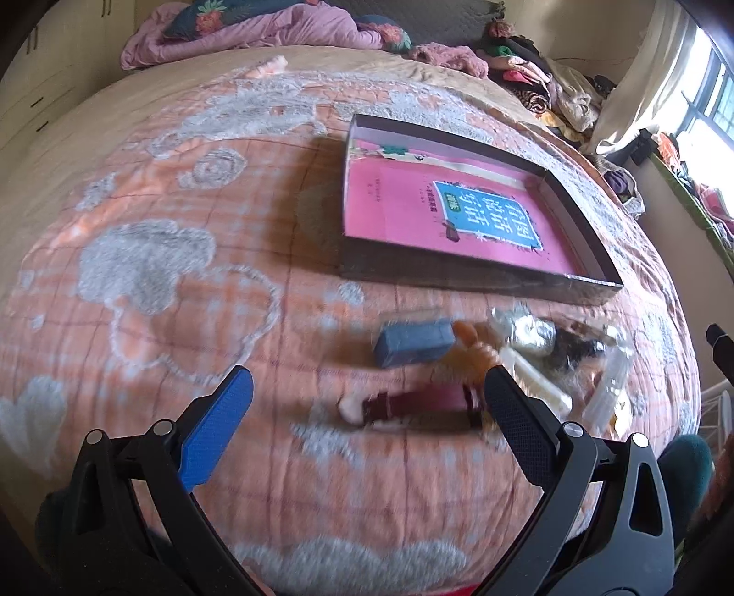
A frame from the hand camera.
Is the surface at column 350, row 332 at less than 8.1 cm from the camera?
A: Yes
B: No
B
Can you tell how far the surface at column 175, row 248 is from the camera?
A: 4.8 cm
B: 7.5 cm
C: 18.2 cm
D: 11.7 cm
C
How far is the surface at column 320, row 462 from me, looking through this camera?
A: 6.5 cm
B: 13.3 cm
C: 55.3 cm
D: 27.1 cm
B
